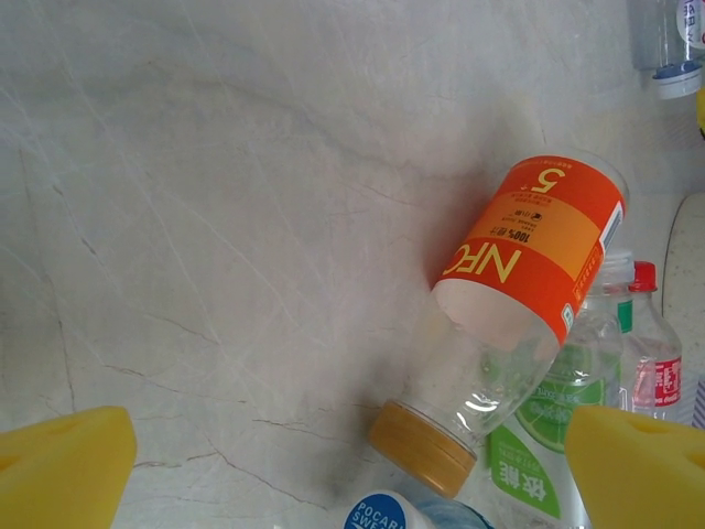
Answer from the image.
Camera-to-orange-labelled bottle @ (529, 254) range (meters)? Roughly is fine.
about 0.17 meters
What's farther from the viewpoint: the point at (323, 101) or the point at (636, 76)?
the point at (636, 76)
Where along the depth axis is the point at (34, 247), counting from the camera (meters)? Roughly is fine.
about 0.11 meters
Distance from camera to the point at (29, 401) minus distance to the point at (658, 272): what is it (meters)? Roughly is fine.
about -0.35 meters
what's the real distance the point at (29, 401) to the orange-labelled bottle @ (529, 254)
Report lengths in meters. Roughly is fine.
about 0.17 meters
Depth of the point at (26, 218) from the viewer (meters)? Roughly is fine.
about 0.10 meters
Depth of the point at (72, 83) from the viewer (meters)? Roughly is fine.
about 0.11 meters
